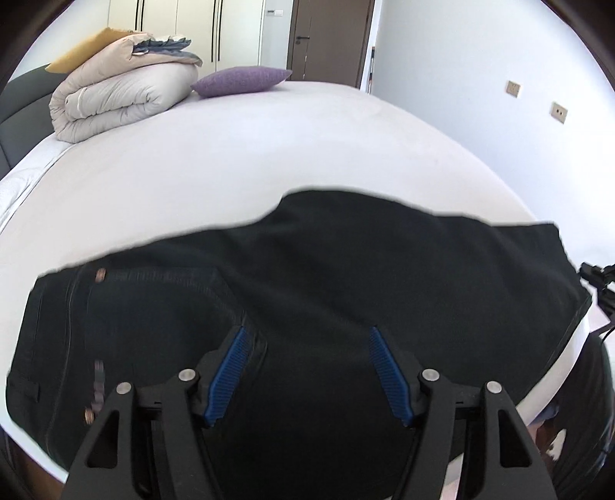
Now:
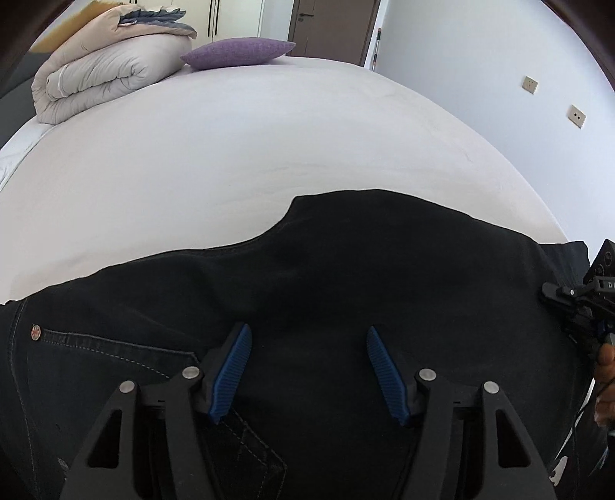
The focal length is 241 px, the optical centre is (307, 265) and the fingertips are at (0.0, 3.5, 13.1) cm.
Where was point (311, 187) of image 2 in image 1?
[298, 188]
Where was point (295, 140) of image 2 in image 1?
[288, 158]
